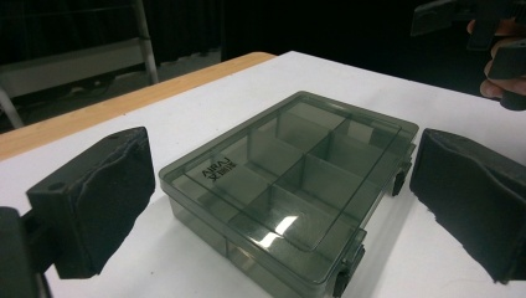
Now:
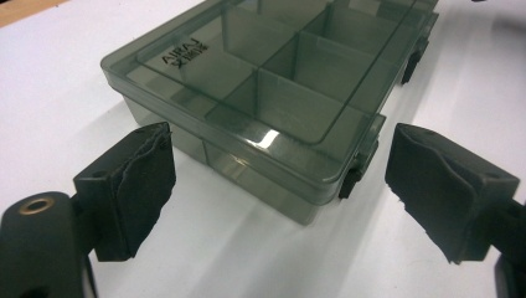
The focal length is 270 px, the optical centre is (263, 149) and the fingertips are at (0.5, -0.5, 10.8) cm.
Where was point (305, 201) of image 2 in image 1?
[301, 297]
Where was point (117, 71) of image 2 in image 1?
[169, 180]
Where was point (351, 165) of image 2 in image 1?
[339, 270]
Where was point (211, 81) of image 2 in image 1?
[236, 192]
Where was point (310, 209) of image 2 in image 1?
out of view
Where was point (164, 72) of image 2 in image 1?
[203, 184]
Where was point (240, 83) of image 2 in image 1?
[257, 196]
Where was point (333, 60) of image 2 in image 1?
[331, 178]
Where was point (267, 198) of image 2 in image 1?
[272, 291]
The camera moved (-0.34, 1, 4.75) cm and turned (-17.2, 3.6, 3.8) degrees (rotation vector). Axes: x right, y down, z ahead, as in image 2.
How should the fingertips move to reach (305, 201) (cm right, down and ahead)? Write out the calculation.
In image 1: (301, 297)
Lens distortion: small
With the camera's turn undone = (301, 297) rotated by (17.2, -3.6, -3.8) degrees = (287, 202)
Disparity in x = 287 - 305 = -18 px
Pixels from centre = 287 - 263 = 24 px
Depth = (focal length * move right - pixels from centre * move ahead) / disparity = (270 * (-0.34) - 24 * 4.75) / (-18) = (-91.8 - 114) / (-18) = -205.8 / (-18) = 11.4 cm
Right of the camera = (x - centre x) * depth / focal length = (305 - 263) * 11.4 / 270 = 1.8 cm
Down from the camera = (y - centre y) * depth / focal length = (201 - 149) * 11.4 / 270 = 2.2 cm
From the fingertips = (right, down, depth) - fingertips = (1.8, 2.2, 11.4) - (0.5, -0.5, 10.8) = (1.3, 2.7, 0.6) cm
Would closing now pinch that exact spot? no
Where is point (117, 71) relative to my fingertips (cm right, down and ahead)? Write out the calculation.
In image 1: (169, 180)
Lens distortion: small
With the camera's turn undone = (169, 180) rotated by (17.2, -3.6, -3.8) degrees = (148, 105)
Disparity in y = 105 - 71 = 34 px
Pixels from centre = 105 - 149 = -44 px
Depth = (focal length * move down - pixels from centre * move ahead) / disparity = (270 * 1 - (-44) * 4.75) / 34 = (270 - (-209)) / 34 = 479 / 34 = 14.1 cm
Right of the camera = (x - centre x) * depth / focal length = (117 - 263) * 14.1 / 270 = -7.6 cm
Down from the camera = (y - centre y) * depth / focal length = (71 - 149) * 14.1 / 270 = -4.1 cm
From the fingertips = (right, down, depth) - fingertips = (-7.6, -4.1, 14.1) - (0.5, -0.5, 10.8) = (-8.1, -3.6, 3.3) cm
Would closing now pinch that exact spot? no
